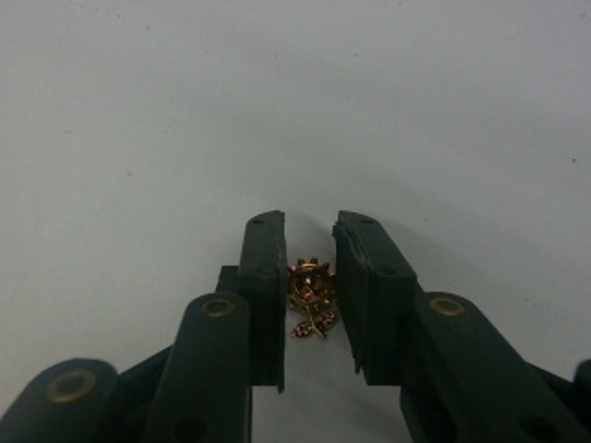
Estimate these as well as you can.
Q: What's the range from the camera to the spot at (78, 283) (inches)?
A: I'd say 4.4 in.
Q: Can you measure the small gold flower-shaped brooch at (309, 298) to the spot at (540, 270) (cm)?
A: Looks like 6.6 cm.
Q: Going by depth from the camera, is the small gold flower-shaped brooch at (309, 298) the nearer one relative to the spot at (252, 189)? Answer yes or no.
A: Yes
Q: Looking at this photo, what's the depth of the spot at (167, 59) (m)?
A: The depth is 0.127 m.
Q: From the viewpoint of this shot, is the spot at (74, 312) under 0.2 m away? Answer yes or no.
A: Yes
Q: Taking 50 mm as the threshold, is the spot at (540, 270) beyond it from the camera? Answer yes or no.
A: Yes
